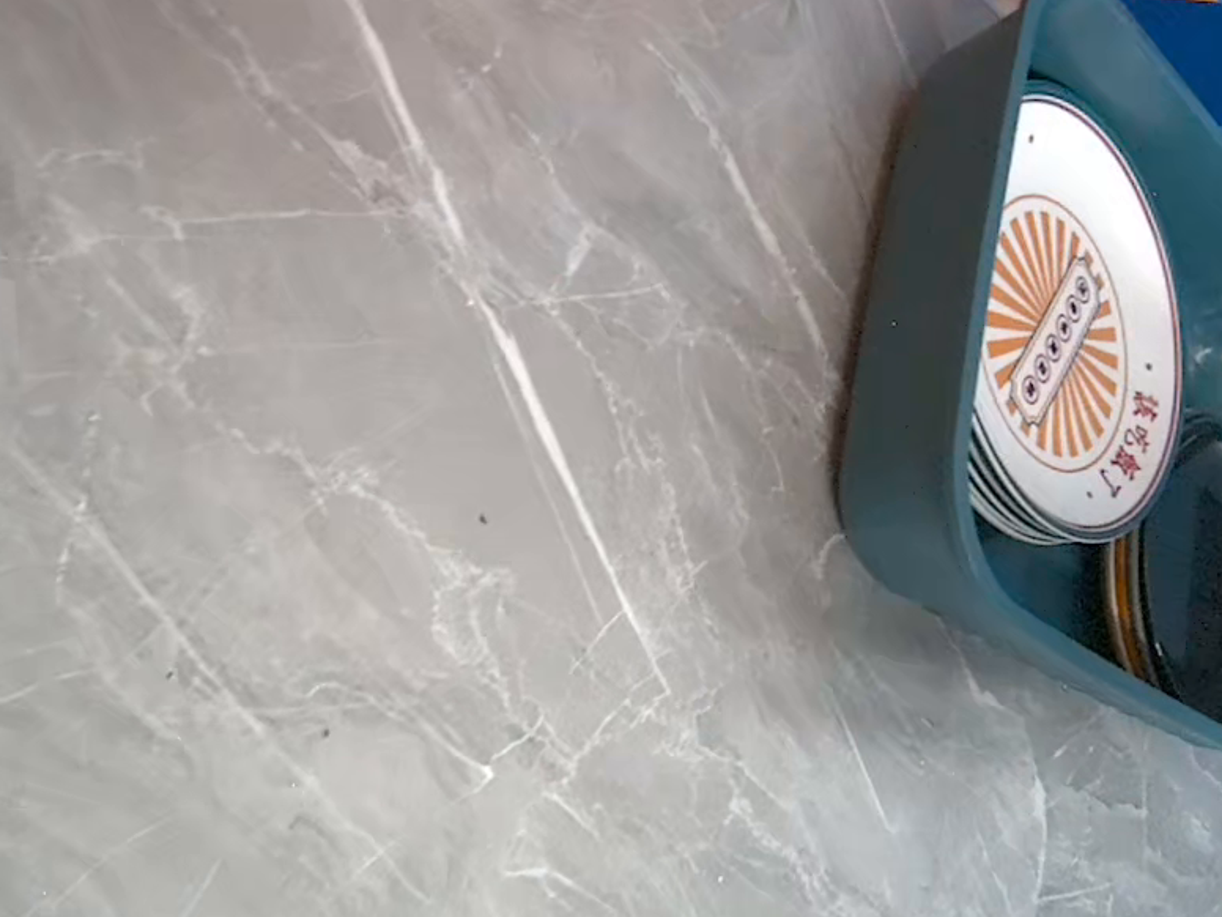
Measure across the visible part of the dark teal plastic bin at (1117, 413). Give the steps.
Physical size ~ 26.0 cm
Edge pixels: (1079, 687), (1166, 65)
Size in the image = sqrt((1166 - 1079)**2 + (687 - 65)**2) = 628 px
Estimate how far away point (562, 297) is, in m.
0.333
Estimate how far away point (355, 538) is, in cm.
28.7
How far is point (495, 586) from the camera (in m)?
0.314
